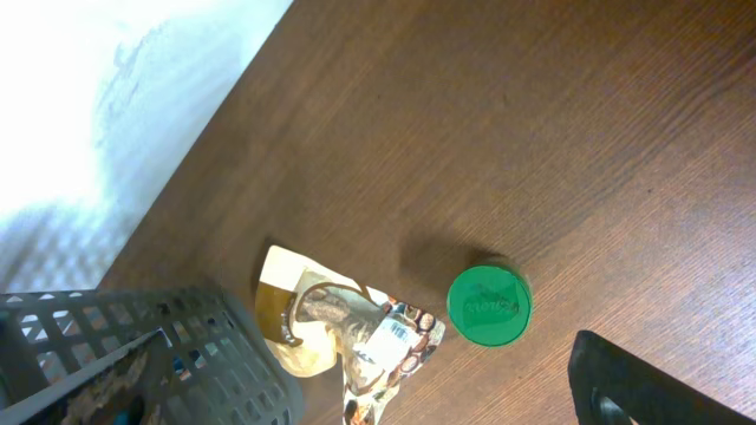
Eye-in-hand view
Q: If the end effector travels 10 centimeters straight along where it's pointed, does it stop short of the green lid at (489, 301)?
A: yes
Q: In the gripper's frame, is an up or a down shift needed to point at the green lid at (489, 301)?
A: down
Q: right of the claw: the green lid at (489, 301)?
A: yes
